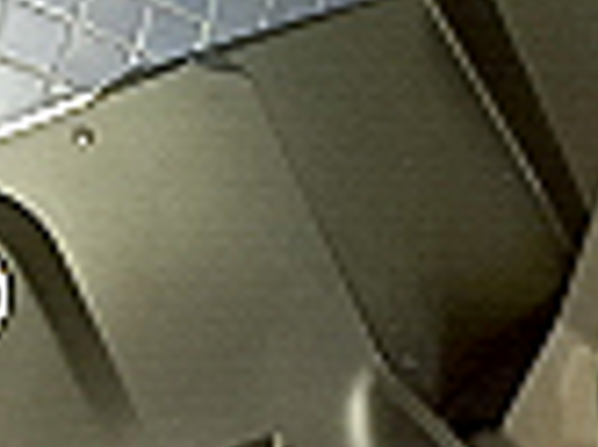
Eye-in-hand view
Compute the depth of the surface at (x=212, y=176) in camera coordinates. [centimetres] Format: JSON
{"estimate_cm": 33.0}
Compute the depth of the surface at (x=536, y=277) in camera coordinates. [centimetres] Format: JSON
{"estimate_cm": 43.3}
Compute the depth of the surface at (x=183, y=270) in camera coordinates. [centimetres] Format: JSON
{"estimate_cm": 31.8}
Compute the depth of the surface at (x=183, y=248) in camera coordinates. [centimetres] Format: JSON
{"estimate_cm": 32.0}
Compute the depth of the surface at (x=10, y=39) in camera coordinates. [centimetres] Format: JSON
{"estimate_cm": 54.0}
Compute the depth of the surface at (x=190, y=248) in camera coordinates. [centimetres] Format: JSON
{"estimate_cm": 32.1}
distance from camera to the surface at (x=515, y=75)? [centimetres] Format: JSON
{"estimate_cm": 42.8}
